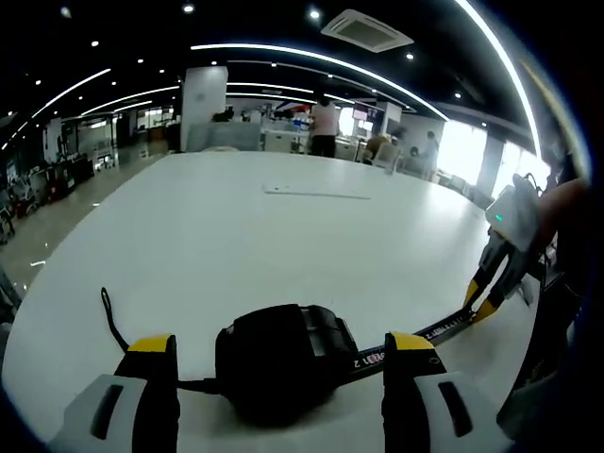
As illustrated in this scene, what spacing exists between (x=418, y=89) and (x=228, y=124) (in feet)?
17.045

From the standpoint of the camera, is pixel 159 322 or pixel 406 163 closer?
pixel 159 322

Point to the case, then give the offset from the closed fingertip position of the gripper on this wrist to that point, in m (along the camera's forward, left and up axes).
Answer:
(284, 369), offset (-0.043, 0.007, 0.003)

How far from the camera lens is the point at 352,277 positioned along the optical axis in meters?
0.250

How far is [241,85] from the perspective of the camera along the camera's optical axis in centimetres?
456.9

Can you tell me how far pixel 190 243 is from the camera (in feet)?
0.862

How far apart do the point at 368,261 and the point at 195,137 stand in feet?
3.806

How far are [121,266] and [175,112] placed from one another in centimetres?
613.6

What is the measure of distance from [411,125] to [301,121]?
3575 millimetres

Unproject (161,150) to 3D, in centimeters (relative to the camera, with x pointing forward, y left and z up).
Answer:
(425.5, 355.3, 240.8)

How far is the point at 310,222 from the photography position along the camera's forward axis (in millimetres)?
364

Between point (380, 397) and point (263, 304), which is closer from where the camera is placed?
point (380, 397)

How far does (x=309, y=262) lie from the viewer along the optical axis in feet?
0.870

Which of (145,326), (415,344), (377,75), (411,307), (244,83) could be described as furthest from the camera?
(244,83)

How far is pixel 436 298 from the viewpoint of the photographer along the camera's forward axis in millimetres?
227

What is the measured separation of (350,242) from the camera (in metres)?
0.325

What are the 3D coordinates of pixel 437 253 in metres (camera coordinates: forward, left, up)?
(0.337, -0.301, -0.030)

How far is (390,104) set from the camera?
4862 mm
